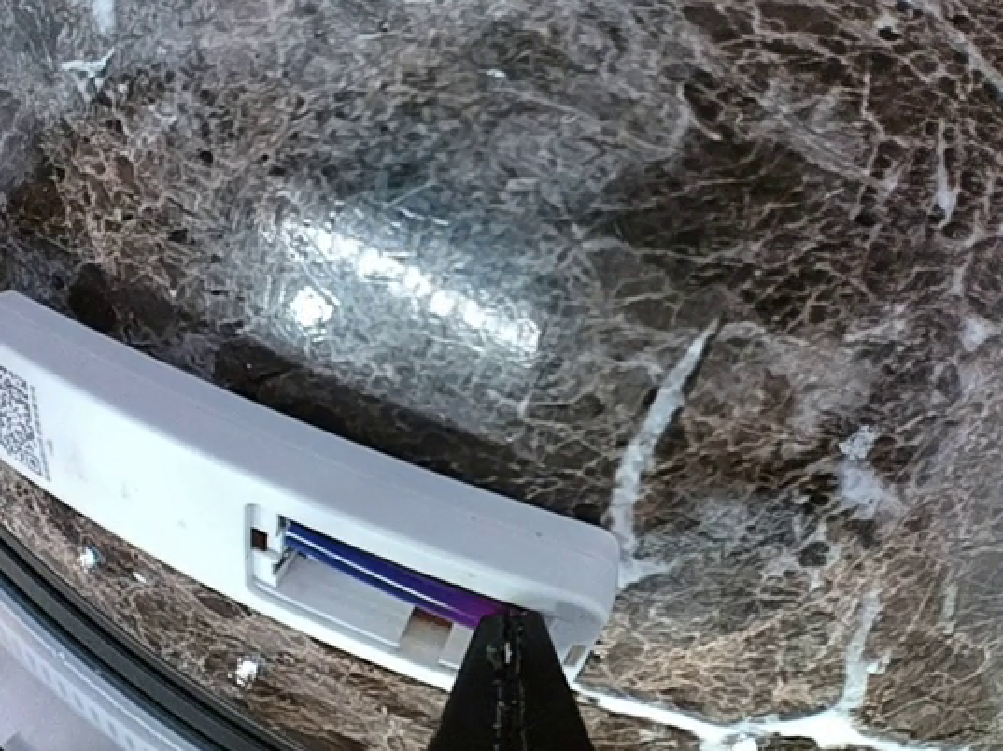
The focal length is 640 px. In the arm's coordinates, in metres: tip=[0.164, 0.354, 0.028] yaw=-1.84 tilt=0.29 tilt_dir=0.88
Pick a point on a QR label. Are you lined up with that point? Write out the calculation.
QR label: at (4, 396)
Spot straight below the gripper: (537, 564)
Gap right in the picture ≈ -0.109 m
Gap up in the picture ≈ 0.029 m
Picture right, in the arm's axes = (cos(yaw), sin(yaw)) = (cos(-1.84), sin(-1.84)) = (-0.266, -0.964)
Picture up, in the arm's axes = (-sin(yaw), cos(yaw)) = (0.964, -0.266)
Move = gap right × picture right + gap up × picture up = -0.109 × (-0.266, -0.964) + 0.029 × (0.964, -0.266) = (0.057, 0.097) m
Goal = tip + move = (0.164, 0.354) + (0.057, 0.097) = (0.221, 0.451) m
Distance to move = √(0.057² + 0.097²) = 0.113 m
Lined up (within 0.02 m)? 0.113 ≥ 0.02, so no
